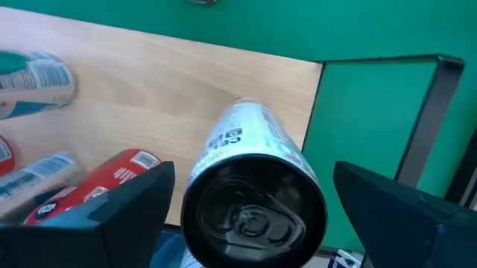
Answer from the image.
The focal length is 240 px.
Input: if the hand moves 10 centimetres straight ahead, does it still fall short of the red can @ 112,179
Yes or no?
Output: no
Input: How far is the red can @ 112,179 displaced sideways from the gripper fingers? Roughly is fine.
Output: 10 centimetres to the left or so.
